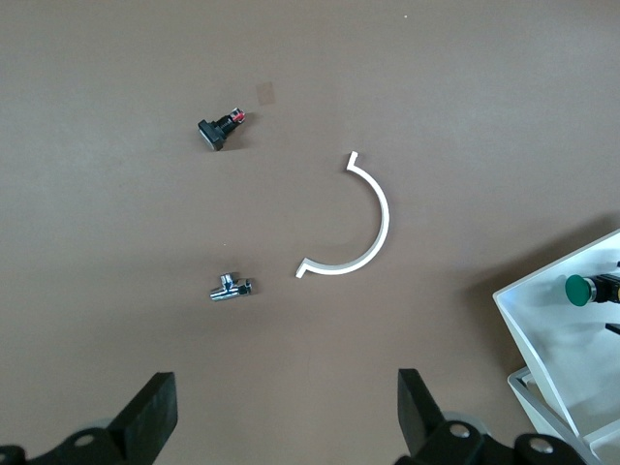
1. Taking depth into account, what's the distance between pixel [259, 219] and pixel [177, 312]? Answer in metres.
Around 0.193 m.
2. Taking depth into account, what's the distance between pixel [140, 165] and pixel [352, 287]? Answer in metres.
Around 0.358 m.
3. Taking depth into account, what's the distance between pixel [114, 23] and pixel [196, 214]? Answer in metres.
Around 0.285 m.
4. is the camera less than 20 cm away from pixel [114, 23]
No
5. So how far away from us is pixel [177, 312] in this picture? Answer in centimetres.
Estimated at 57.6 cm.
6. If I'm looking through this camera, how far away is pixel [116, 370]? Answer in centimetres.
About 59.3 cm.
